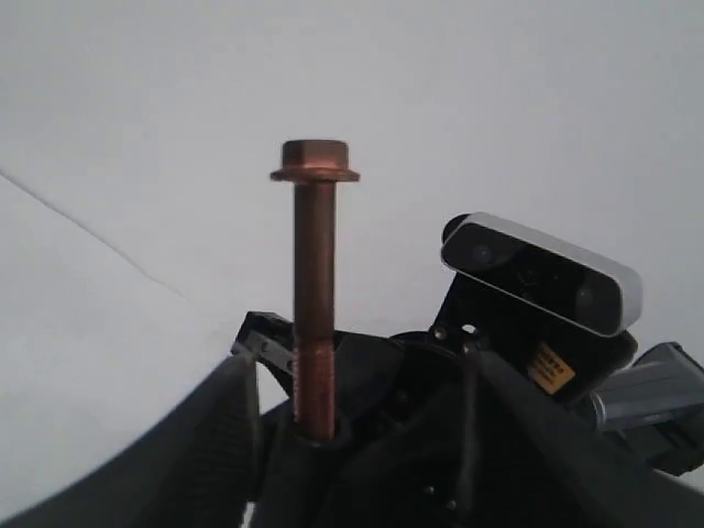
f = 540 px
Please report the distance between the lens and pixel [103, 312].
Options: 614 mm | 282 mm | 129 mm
614 mm
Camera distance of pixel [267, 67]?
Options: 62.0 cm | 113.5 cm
62.0 cm
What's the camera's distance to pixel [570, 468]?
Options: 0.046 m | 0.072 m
0.072 m
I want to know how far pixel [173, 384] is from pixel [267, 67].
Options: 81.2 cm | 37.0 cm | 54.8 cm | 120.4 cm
37.0 cm
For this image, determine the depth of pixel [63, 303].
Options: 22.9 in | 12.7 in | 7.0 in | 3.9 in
22.9 in
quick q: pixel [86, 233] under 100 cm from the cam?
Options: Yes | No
Yes
